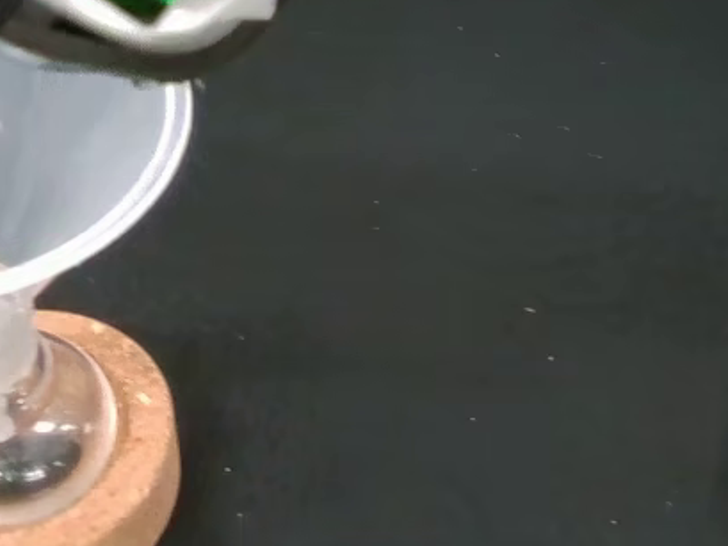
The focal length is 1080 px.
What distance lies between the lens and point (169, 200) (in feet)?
1.240

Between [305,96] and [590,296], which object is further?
[305,96]

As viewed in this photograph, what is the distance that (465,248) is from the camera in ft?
1.224

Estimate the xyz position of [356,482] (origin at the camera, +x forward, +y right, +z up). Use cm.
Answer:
(31.6, -0.2, -6.1)

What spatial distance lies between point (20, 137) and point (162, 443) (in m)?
0.097

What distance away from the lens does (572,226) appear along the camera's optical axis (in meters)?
0.382

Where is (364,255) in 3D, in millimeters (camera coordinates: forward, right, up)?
(368, 0, 6)

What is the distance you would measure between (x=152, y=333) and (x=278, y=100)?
0.113 m

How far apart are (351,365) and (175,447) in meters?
0.065

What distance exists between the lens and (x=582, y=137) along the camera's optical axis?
411mm

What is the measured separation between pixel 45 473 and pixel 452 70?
9.11 inches

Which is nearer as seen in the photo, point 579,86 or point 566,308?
point 566,308

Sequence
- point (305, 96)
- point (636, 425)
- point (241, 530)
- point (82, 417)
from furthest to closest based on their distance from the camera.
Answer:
point (305, 96) → point (636, 425) → point (241, 530) → point (82, 417)

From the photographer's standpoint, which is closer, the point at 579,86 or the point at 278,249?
the point at 278,249

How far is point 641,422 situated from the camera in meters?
0.335

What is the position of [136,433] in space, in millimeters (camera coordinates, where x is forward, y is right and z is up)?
(290, -59, -42)

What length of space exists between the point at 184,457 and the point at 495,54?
0.697 feet

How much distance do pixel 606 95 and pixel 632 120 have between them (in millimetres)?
16

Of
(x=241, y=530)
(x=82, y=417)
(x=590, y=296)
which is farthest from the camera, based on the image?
(x=590, y=296)

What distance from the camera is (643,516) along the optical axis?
12.42 inches

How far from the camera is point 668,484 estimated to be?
322 mm

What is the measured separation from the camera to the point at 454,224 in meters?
0.379

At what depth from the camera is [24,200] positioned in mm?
226
